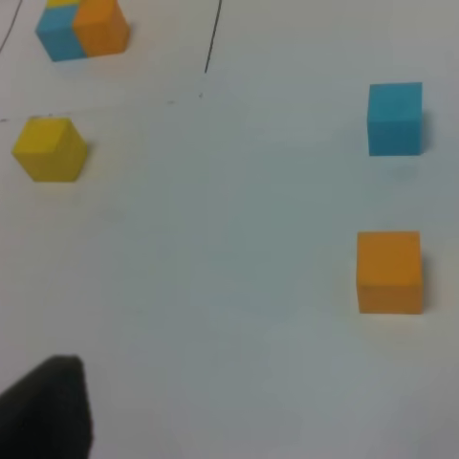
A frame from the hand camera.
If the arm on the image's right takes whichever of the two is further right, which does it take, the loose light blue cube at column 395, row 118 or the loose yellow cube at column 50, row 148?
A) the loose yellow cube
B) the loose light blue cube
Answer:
B)
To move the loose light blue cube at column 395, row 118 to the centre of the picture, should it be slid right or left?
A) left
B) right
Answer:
A)
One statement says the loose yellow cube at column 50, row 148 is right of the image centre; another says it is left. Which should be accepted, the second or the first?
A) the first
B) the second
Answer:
B)
